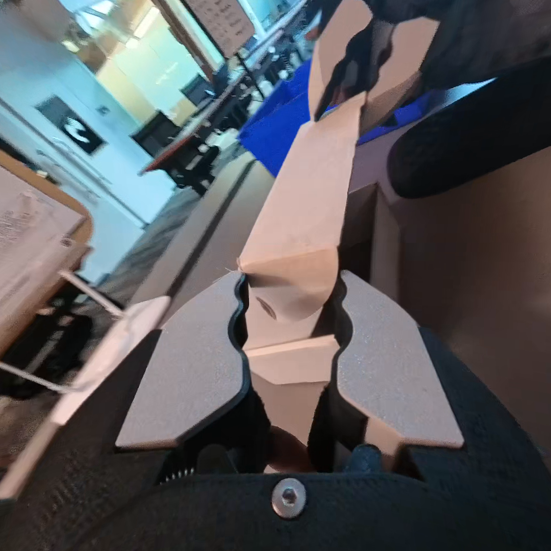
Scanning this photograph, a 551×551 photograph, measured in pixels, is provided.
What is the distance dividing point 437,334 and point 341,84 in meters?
0.205

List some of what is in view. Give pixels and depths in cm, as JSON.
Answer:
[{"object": "brown mailer box", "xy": [301, 198], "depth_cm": 14.7}]

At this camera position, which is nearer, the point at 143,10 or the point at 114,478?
the point at 114,478

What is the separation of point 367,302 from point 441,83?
31.7cm

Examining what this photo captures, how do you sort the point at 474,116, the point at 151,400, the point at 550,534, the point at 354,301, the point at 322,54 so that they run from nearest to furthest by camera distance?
the point at 550,534
the point at 151,400
the point at 354,301
the point at 322,54
the point at 474,116

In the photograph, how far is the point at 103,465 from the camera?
2.26 inches

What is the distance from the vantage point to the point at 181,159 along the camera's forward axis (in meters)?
2.737

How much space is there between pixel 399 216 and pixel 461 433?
0.264 meters

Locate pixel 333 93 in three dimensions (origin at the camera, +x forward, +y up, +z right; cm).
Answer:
(22.0, 13.0, 4.3)

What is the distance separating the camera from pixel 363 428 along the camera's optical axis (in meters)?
0.064

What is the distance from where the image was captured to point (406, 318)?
3.67 inches

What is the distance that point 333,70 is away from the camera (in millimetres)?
210

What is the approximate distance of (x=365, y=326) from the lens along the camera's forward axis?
0.297ft

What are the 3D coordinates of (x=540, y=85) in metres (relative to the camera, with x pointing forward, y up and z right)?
(0.253, 0.163, 0.231)

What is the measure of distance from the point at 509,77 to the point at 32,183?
2.018ft

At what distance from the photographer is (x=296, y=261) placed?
120mm

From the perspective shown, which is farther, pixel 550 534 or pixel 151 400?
pixel 151 400

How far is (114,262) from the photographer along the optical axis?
184.63 inches
